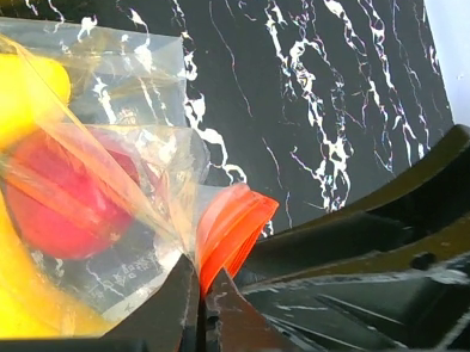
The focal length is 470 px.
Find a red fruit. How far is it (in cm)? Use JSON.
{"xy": [66, 212], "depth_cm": 24.4}
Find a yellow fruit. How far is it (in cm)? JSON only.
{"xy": [10, 93], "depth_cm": 25.0}
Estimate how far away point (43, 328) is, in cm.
22.9
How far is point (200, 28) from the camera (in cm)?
39.5
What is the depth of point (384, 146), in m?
0.551
